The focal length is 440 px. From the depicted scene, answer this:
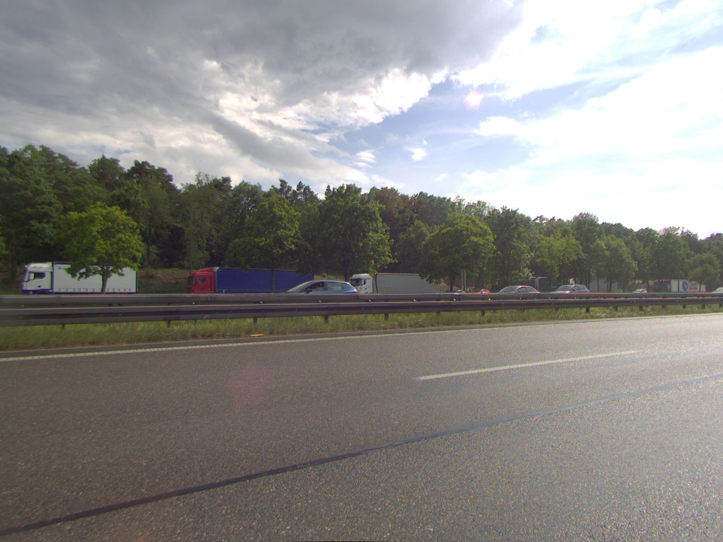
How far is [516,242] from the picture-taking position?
2310 inches

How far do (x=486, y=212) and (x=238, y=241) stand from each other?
122 feet

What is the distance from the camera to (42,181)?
2048 inches

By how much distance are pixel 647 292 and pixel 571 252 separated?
4509 centimetres

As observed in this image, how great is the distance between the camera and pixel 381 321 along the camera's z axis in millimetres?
12082

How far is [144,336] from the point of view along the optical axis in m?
8.94

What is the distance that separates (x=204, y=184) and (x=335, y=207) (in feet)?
129

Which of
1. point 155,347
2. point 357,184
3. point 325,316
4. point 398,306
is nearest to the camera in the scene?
point 155,347

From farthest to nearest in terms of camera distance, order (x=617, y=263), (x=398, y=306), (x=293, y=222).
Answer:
(x=617, y=263)
(x=293, y=222)
(x=398, y=306)

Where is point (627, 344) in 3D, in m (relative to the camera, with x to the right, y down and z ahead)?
(5.78, 1.54, 9.88)

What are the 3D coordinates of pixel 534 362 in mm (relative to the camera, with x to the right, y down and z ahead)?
(2917, 1498, 7628)

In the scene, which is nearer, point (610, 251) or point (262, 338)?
point (262, 338)

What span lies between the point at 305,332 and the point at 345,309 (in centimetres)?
145

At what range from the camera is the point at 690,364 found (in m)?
7.68

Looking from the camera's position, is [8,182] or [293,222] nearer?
[293,222]

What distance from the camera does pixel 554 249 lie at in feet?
213

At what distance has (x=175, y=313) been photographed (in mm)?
9582

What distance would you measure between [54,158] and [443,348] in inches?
3045

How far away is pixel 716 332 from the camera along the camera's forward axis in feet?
40.5

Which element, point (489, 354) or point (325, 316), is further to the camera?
point (325, 316)

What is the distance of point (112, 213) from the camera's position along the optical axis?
34338mm

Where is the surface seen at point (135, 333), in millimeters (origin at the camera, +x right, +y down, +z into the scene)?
(-4624, 1228, 8919)

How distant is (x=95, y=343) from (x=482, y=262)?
2021 inches
